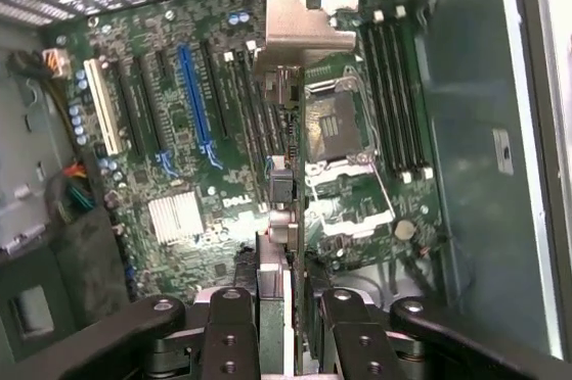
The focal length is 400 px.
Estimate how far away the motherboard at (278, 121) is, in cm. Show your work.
Real span ≈ 31.2 cm
Edges: (94, 175), (419, 80)
Span in pixels = √((419 − 94)² + (175 − 80)²) = 339 px
Distance = focal length × real span / span in pixels = 400 × 31.2 / 339 = 36.8 cm
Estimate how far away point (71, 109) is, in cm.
36.1
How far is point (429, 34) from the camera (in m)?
0.34
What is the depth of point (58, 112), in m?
0.36
